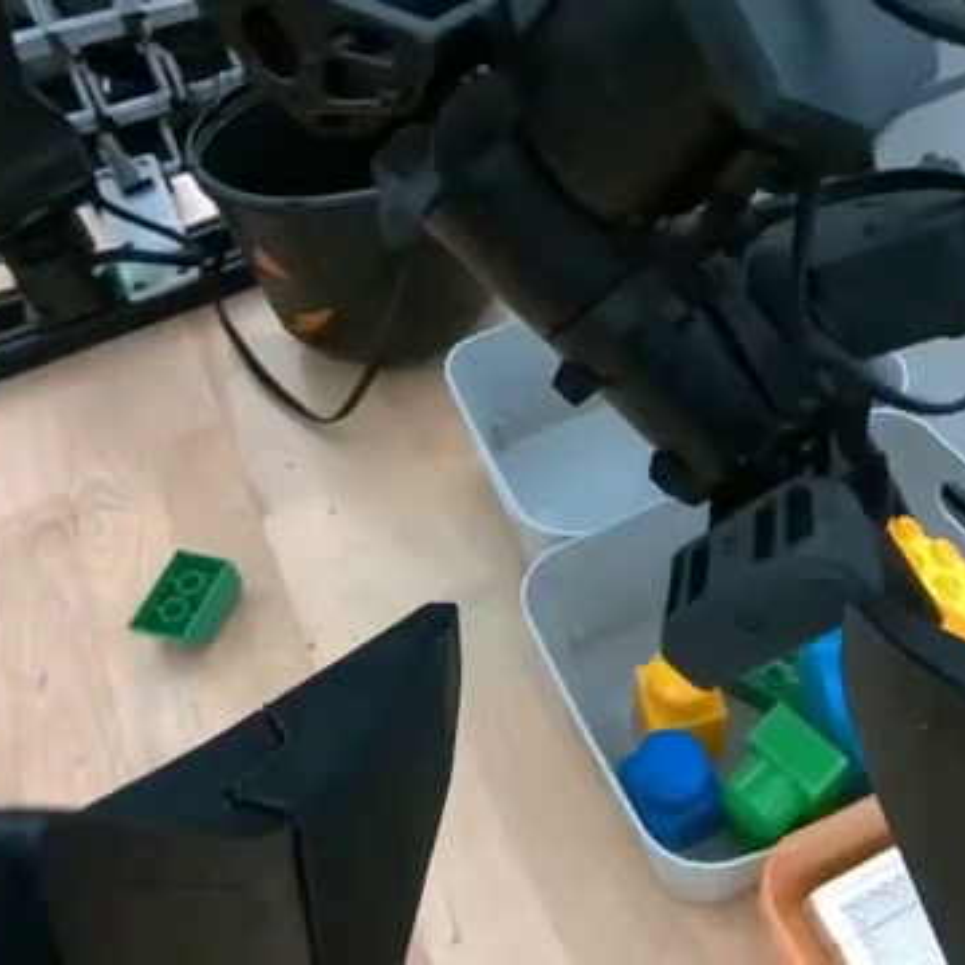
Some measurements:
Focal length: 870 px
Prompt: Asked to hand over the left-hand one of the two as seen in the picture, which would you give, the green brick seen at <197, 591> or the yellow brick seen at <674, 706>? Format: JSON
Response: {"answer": "the green brick"}

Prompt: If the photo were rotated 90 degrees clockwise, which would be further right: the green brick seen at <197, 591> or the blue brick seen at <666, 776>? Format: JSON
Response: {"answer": "the green brick"}

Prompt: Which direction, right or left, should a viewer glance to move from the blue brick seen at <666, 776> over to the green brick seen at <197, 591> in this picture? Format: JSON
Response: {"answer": "left"}

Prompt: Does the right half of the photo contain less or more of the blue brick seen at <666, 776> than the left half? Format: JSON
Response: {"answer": "more"}

